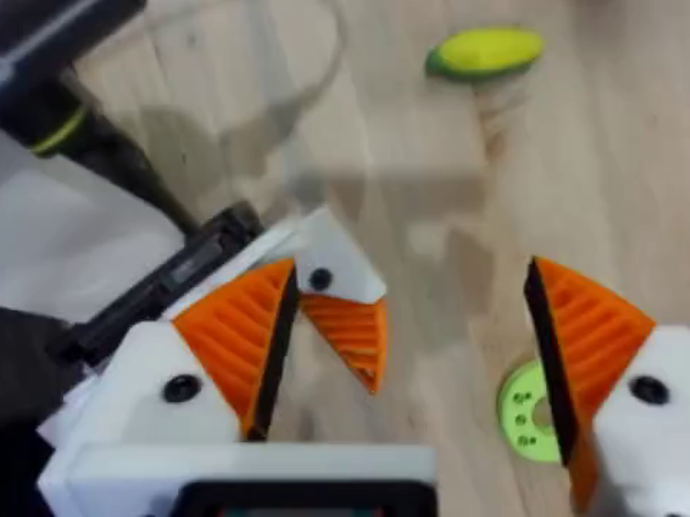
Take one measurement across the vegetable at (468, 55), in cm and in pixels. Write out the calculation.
Real span ≈ 8.8 cm
Edges: (427, 57), (540, 52)
Span in pixels = √((540 - 427)² + (57 - 52)²) = 113 px
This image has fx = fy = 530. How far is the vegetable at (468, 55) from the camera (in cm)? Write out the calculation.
Depth = focal length · real span / span in pixels = 530 · 8.8 / 113 = 41.3 cm
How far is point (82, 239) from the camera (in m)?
0.198
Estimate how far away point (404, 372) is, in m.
0.454
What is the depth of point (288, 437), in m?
0.451
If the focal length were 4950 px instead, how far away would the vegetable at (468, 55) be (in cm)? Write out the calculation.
Depth = focal length · real span / span in pixels = 4950 · 8.8 / 113 = 385.5 cm
